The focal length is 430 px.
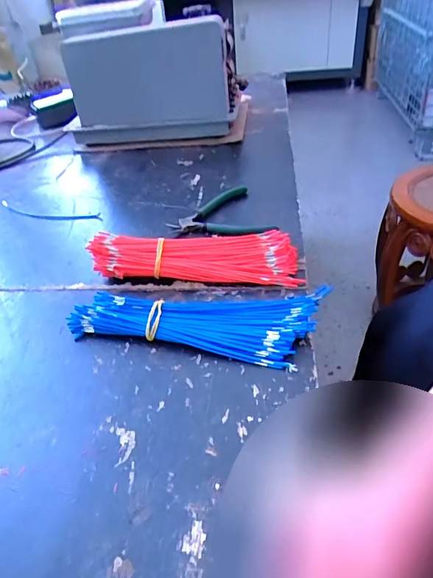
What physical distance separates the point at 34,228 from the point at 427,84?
5.374ft

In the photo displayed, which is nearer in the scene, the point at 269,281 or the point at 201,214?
the point at 269,281

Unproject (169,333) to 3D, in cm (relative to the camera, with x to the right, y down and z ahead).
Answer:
(-4.8, 4.5, 44.1)

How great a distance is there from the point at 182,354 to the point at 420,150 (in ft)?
5.793

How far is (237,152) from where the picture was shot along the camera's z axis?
814 millimetres

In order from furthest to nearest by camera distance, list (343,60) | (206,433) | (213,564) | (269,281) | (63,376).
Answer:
(343,60)
(269,281)
(63,376)
(206,433)
(213,564)

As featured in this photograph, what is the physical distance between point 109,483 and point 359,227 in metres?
1.405

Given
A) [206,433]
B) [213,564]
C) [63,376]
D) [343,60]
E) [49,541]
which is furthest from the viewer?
[343,60]

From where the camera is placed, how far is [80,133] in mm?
889

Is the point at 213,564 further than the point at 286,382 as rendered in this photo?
No

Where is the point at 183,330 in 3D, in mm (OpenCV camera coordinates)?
(-33, 42, 442)

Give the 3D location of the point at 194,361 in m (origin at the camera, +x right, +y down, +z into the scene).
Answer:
(-0.022, 0.071, 0.428)

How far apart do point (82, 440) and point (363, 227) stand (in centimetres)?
139.8

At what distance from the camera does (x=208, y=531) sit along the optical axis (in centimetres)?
30.4

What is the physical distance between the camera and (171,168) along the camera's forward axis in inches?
31.20

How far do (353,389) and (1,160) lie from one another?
2.857ft

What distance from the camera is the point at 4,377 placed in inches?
17.38

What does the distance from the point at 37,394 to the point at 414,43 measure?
1.995m

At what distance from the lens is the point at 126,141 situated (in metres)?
0.883

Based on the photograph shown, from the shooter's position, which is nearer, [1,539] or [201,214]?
[1,539]

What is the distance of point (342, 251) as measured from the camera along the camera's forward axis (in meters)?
1.465

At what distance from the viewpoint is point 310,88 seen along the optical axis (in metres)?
2.242

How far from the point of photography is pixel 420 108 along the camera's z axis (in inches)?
69.87
